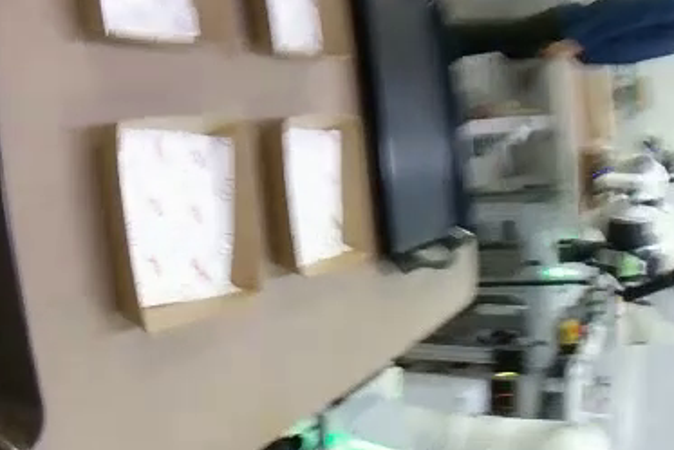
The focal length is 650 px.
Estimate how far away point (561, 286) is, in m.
2.308
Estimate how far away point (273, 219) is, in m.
0.596
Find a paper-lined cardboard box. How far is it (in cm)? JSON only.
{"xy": [309, 192], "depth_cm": 64.2}
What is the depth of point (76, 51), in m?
0.420
